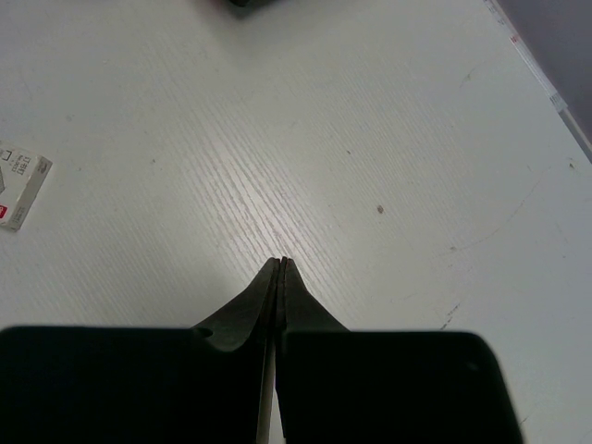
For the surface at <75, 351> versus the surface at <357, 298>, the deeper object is the surface at <357, 298>.
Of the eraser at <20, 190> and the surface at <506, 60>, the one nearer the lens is the eraser at <20, 190>.
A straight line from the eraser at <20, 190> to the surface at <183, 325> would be 15 centimeters long.
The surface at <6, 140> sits 26 centimeters from the camera.
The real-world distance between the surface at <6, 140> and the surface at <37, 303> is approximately 12 centimeters.
